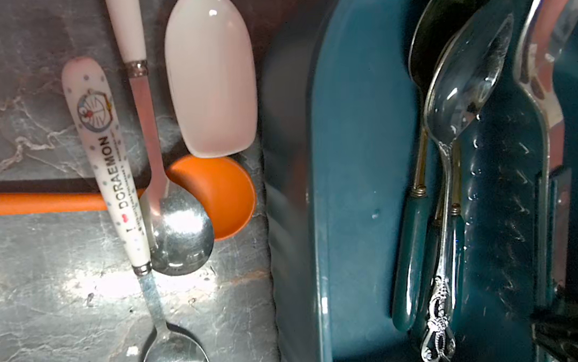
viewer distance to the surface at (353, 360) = 25 cm
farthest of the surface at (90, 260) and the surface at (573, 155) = the surface at (573, 155)
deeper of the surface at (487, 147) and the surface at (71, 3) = the surface at (487, 147)
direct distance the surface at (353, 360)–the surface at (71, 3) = 24 cm
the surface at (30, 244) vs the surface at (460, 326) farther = the surface at (460, 326)
